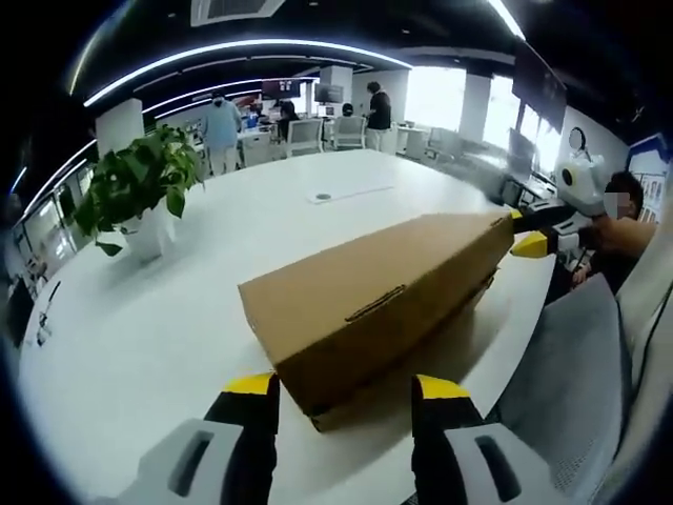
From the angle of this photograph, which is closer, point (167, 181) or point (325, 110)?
point (167, 181)

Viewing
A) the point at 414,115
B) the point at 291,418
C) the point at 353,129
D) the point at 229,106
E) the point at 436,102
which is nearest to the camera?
the point at 291,418

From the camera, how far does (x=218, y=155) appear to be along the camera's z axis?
204.1cm

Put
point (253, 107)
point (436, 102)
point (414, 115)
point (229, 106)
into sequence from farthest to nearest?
point (253, 107)
point (414, 115)
point (436, 102)
point (229, 106)

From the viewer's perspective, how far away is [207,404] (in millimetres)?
191

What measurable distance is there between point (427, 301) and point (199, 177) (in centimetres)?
57.9

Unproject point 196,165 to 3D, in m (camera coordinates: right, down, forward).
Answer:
(-0.358, -0.259, 0.387)

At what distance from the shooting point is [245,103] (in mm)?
4196

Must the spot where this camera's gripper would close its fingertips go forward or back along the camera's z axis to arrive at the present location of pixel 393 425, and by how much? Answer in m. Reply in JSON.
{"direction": "forward", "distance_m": 0.070}

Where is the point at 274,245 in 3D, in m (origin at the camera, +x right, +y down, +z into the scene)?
(-0.144, -0.058, 0.424)

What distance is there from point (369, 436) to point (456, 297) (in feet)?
0.543

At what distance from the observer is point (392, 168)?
891 millimetres

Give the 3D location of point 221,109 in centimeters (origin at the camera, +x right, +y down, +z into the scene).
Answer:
(-142.0, -186.1, 167.2)

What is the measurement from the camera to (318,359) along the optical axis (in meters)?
0.101

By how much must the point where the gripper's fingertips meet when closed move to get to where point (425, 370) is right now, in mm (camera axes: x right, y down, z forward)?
(99, 68, 119)

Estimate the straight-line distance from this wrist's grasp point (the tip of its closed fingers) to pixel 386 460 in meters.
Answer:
0.150

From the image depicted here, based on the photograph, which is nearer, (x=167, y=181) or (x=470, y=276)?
(x=470, y=276)

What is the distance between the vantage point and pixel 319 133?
2319mm

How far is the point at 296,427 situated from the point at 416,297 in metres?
0.188

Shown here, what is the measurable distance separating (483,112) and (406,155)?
2.013 m

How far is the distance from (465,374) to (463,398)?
0.199 m

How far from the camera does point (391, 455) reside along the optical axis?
0.169 m

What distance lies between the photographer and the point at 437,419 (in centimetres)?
6.8

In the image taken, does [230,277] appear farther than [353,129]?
No

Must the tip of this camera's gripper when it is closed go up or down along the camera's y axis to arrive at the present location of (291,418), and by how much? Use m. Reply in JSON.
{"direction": "down", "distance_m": 0.104}

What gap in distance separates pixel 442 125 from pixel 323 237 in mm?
4784

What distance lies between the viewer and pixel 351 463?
16.2 centimetres
